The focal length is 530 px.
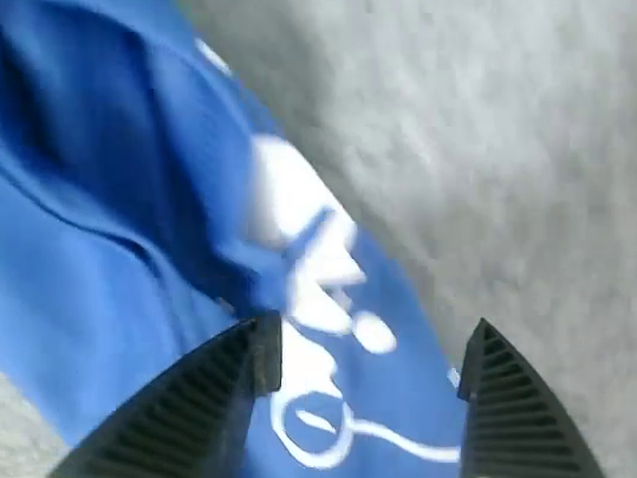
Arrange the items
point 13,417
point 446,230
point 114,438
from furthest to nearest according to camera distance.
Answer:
point 13,417, point 446,230, point 114,438

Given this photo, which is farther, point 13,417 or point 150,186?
point 13,417

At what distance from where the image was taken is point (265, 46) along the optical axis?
132 mm

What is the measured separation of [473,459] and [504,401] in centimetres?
1.6

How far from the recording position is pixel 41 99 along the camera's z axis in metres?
0.125

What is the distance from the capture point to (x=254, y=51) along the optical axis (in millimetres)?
132

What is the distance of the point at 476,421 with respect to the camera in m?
0.093

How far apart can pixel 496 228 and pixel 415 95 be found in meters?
0.045

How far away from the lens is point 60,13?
11.9 cm

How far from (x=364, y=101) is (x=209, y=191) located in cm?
4.6

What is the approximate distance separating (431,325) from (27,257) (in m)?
0.115

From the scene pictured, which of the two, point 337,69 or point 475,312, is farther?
point 475,312

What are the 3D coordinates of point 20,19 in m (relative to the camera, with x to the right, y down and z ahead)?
(-0.066, -0.048, 0.118)

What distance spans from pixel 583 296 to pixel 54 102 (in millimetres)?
154

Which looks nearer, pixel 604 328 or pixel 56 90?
pixel 56 90

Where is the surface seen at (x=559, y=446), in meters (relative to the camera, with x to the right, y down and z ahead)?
(0.039, 0.033, 0.086)

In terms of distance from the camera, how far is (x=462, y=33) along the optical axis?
132mm

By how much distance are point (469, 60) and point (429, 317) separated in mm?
74

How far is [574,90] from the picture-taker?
0.138 meters

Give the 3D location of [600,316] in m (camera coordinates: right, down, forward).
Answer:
(0.087, 0.024, 0.164)

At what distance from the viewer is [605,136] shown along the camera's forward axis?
0.468ft

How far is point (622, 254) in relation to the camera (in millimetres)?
156

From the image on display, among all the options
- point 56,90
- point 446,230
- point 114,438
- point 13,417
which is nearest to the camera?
point 114,438
